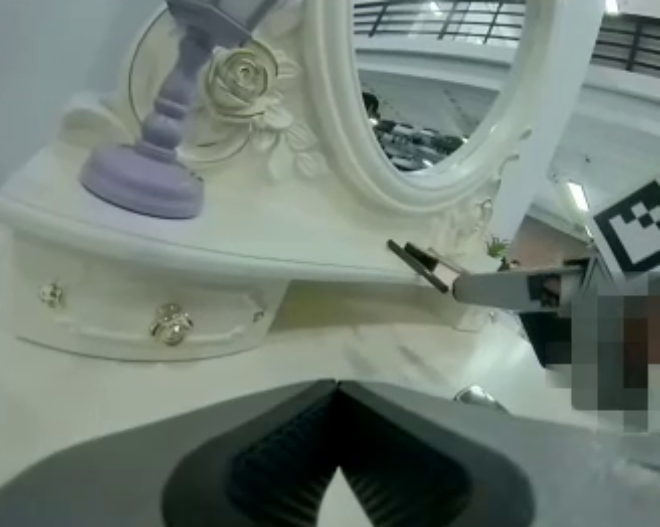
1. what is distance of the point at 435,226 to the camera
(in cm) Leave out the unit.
50.9
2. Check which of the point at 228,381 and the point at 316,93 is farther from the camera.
point at 316,93
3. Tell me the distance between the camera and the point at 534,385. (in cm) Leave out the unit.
42.9
